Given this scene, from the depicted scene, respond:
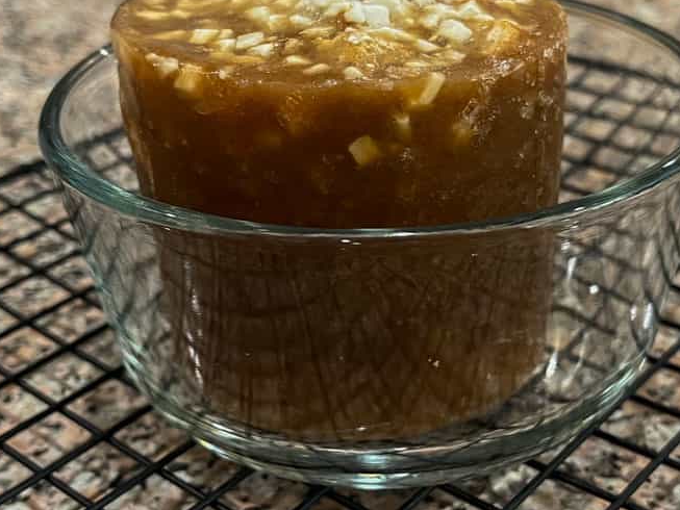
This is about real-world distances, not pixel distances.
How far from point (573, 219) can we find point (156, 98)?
0.16 m

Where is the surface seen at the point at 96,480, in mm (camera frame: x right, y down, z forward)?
(-98, 91, 459)

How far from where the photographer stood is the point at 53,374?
1.72 ft

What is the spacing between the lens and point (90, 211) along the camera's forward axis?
0.44 m

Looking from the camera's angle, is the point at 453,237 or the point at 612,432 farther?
the point at 612,432

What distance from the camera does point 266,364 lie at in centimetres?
43

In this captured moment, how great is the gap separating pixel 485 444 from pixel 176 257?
140 millimetres

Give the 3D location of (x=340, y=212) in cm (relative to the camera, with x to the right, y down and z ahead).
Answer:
(0, -2, 41)

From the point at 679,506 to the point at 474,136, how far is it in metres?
0.17

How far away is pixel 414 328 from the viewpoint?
0.42 meters

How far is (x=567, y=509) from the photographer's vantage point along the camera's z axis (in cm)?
43

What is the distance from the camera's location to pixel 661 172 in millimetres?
404

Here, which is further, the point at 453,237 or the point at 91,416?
the point at 91,416

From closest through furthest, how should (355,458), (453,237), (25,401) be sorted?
(453,237), (355,458), (25,401)

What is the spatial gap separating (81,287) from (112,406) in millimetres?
102

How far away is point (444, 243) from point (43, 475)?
0.63 ft

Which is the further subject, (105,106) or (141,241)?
(105,106)

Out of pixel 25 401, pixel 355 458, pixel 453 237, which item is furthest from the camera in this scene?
pixel 25 401

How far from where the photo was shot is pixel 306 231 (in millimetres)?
368

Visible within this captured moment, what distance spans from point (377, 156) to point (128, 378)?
19 cm

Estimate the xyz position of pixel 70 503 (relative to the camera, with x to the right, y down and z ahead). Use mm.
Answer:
(-107, 98, 450)

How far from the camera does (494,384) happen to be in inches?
17.8

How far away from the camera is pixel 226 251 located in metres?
0.40
